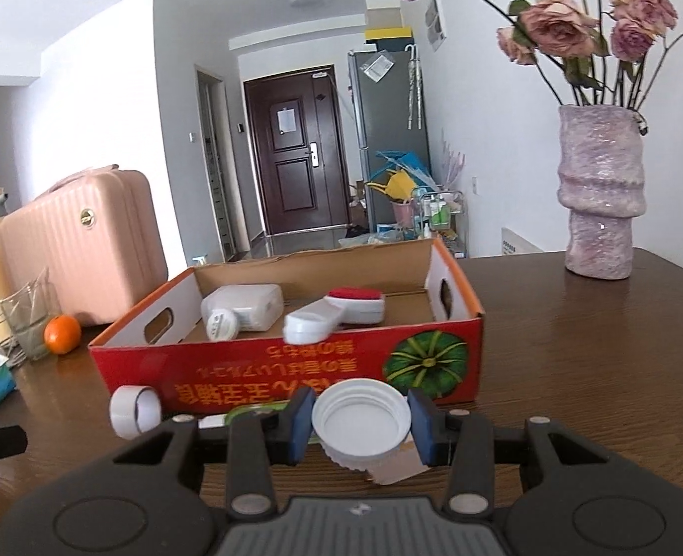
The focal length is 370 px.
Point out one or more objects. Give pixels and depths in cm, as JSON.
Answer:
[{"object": "white screw lid", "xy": [361, 418], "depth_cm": 12.3}, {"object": "red cardboard box", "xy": [271, 387], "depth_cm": 26.2}, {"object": "white jar", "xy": [243, 307], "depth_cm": 40.8}]

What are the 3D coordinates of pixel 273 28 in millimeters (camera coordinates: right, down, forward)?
(-866, -3070, 3745)

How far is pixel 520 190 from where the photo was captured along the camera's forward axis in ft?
3.938

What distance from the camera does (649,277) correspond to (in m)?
0.415

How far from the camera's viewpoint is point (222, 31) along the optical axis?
11.465ft

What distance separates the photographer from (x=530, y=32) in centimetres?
26.6

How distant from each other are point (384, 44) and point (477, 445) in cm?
328.3

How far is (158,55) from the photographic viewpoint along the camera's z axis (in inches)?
89.60

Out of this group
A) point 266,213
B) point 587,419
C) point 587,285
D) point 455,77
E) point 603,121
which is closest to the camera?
point 587,419

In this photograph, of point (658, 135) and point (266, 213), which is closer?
point (658, 135)

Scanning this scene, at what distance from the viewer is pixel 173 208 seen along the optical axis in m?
2.622

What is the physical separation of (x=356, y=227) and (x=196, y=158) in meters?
2.008

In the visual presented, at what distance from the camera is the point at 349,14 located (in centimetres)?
358.2

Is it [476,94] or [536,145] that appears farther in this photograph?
[476,94]

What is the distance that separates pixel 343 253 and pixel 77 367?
0.392 m

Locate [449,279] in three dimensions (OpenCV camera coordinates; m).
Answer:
(0.101, 0.001, 0.341)

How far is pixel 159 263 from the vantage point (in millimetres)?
577

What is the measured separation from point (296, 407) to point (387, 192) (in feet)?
8.729
